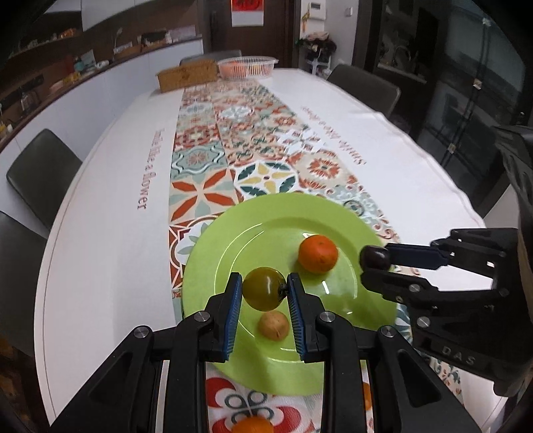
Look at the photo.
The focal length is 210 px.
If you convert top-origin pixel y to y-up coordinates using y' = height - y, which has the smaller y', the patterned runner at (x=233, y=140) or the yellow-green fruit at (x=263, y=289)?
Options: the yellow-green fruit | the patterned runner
the yellow-green fruit
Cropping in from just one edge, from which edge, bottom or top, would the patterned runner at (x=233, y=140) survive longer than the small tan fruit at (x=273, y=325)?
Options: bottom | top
bottom
